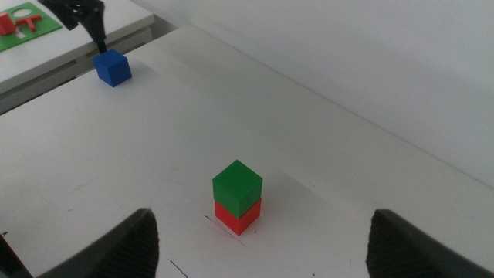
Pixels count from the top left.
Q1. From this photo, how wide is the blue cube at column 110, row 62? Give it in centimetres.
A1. Approximately 7.2 centimetres

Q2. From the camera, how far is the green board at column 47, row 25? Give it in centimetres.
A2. Approximately 87.9 centimetres

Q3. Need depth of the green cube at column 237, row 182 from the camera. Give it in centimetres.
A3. Approximately 47.2 centimetres

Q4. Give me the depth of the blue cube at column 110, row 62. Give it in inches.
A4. Approximately 28.6 inches

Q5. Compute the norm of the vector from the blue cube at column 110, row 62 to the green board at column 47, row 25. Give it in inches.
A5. Approximately 11.5 inches

